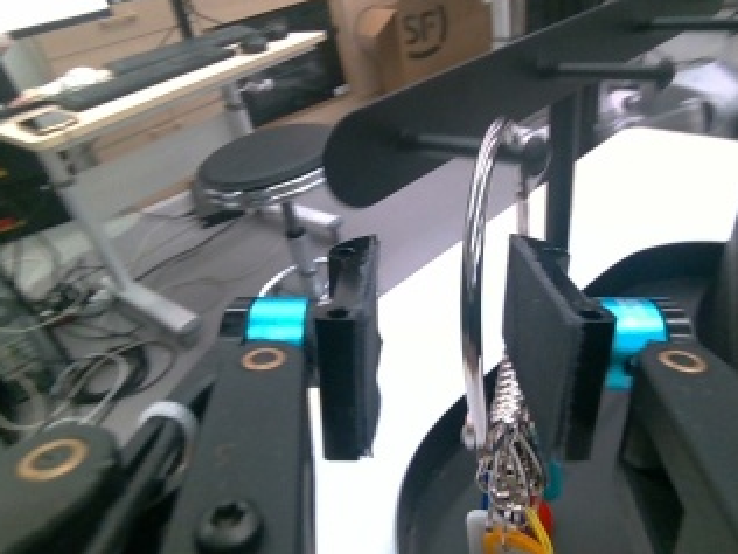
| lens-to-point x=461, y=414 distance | 0.25 m |
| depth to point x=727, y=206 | 0.39 m |
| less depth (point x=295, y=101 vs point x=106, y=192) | point x=106, y=192 |
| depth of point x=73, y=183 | 1.40 m |
